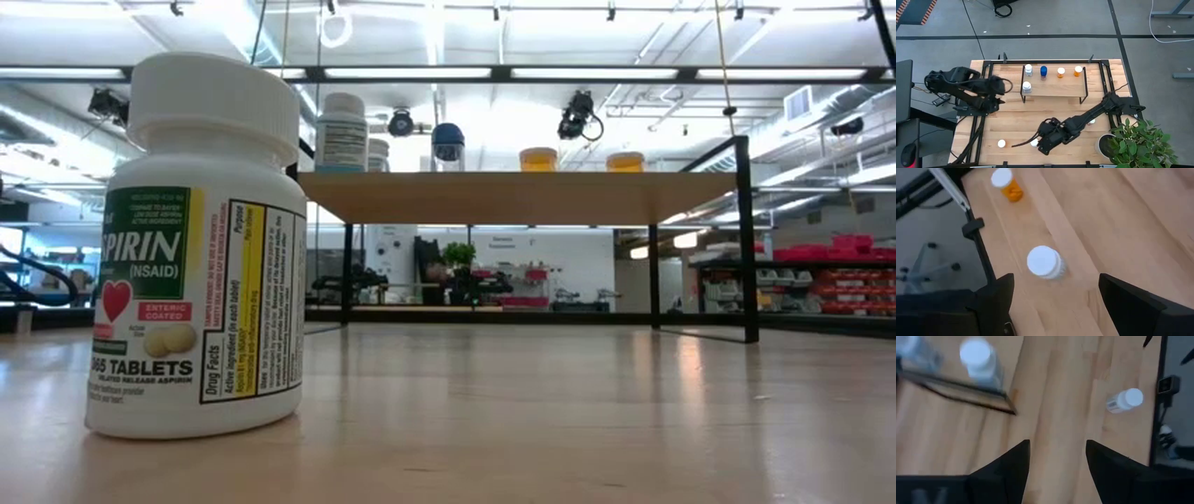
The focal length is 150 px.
What's the distance from my viewpoint to the white bottle @ [1124, 401]?
Answer:
approx. 14.0 inches
depth of the point at [1071, 458]
Answer:
approx. 16.4 inches
Please report the distance between the lens and the point at [1011, 496].
Answer:
approx. 2.6 inches
The point at [1080, 432] — depth?
Answer:
approx. 16.8 inches
At what distance from the camera does the point at [907, 468] appear?
Answer:
approx. 14.9 inches
10 inches: is the point at [1116, 392] farther than that from the camera?
Answer:
yes
